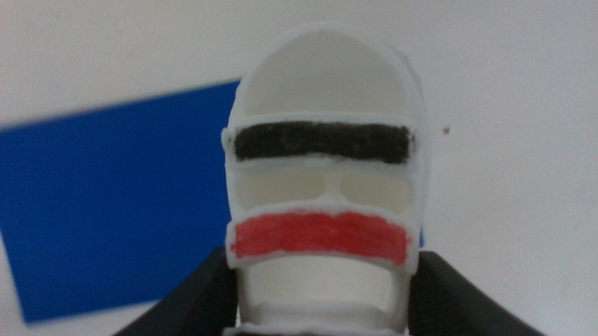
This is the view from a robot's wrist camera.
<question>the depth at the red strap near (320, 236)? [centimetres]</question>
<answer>8.9 cm</answer>
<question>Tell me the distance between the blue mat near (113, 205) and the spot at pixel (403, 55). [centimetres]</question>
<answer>14.8 cm</answer>
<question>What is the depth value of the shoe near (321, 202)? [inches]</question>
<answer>3.6 in</answer>
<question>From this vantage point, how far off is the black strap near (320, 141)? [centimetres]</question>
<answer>9.3 cm</answer>
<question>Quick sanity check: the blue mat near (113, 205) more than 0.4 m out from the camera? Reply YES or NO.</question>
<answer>NO</answer>
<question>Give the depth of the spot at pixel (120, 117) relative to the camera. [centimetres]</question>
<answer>19.1 cm</answer>
